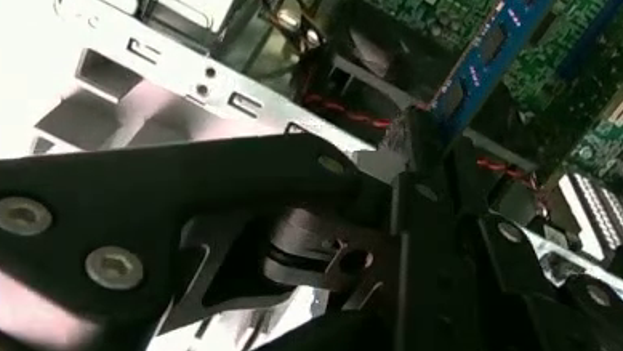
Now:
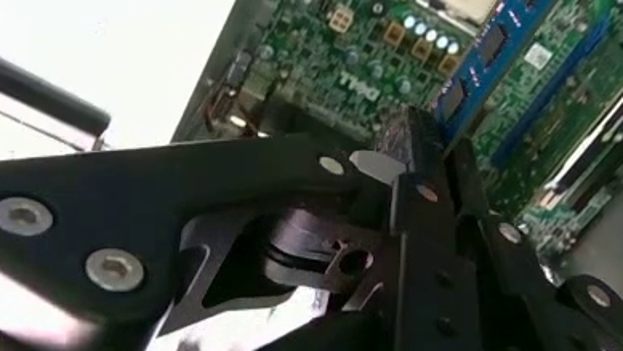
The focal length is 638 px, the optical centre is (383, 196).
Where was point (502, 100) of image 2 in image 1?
[571, 2]
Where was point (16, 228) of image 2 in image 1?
on the gripper
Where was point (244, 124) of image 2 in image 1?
[298, 20]
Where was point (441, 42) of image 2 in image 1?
out of view
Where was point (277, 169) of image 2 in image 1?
on the gripper
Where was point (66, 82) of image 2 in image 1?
out of view
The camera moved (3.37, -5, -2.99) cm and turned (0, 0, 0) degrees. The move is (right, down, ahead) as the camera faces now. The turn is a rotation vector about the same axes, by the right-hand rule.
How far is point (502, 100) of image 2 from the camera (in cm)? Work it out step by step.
Same point in image 1: (571, 2)
Lens distortion: small
With the camera's turn undone = (571, 2) rotated by (0, 0, 0) degrees = (571, 2)
Disparity in y = 2 - 100 = -98 px
Pixels from centre = 2 - 196 = -194 px
Depth = (focal length · move down - pixels from centre · move ahead) / disparity = (638 · (-5) - (-194) · (-2.99)) / (-98) = (-3190 - 580.06) / (-98) = -3770.06 / (-98) = 38.5 cm
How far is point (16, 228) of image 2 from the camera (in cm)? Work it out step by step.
Same point in image 1: it moves with the camera, so can't triangulate
Depth ≈ 7.3 cm
